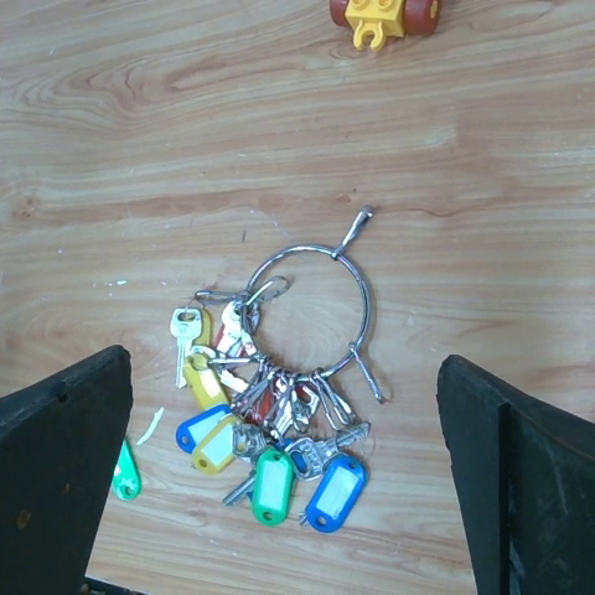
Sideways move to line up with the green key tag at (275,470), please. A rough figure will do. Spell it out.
Left: one centimetre
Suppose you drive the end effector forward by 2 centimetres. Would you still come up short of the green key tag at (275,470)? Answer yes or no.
Yes
